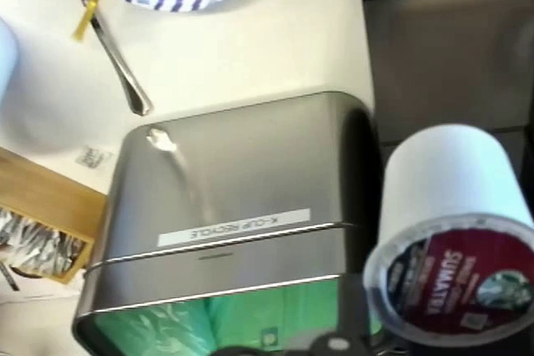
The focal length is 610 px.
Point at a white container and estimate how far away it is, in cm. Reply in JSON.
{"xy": [465, 262], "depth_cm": 15.0}
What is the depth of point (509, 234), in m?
0.14
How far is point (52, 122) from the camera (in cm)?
56.3
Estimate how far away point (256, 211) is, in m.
0.46
